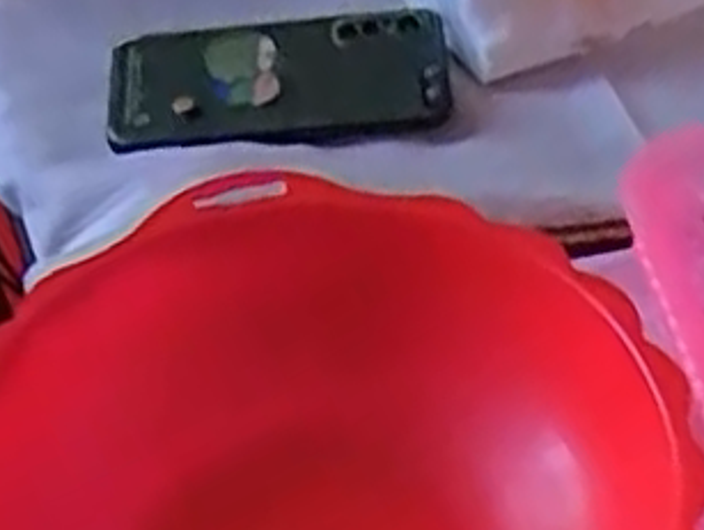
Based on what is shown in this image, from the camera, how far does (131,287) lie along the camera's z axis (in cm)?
48.9

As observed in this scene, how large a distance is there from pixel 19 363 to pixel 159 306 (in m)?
0.059

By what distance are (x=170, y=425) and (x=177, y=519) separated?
3.5 centimetres

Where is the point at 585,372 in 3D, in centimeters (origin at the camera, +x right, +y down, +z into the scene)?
(8.3, 3.8, 47.1)

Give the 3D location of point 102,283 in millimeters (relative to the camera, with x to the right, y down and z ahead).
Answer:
(-89, 7, 487)

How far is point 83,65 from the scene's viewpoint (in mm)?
682

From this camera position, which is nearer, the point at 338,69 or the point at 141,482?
the point at 141,482

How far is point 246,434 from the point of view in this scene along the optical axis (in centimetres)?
51.4

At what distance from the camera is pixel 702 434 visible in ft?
1.377

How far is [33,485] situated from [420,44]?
0.306 meters

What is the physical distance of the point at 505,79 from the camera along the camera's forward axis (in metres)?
0.658

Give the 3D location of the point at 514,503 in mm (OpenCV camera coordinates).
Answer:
(54, 78, 435)

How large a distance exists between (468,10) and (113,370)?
10.37 inches

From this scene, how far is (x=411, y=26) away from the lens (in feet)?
2.183

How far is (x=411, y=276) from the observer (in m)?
0.503

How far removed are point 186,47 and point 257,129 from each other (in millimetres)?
72

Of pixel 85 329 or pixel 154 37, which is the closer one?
pixel 85 329

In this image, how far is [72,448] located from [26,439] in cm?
1.9

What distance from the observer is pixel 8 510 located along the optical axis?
45.2 cm

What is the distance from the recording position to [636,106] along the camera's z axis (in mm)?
649
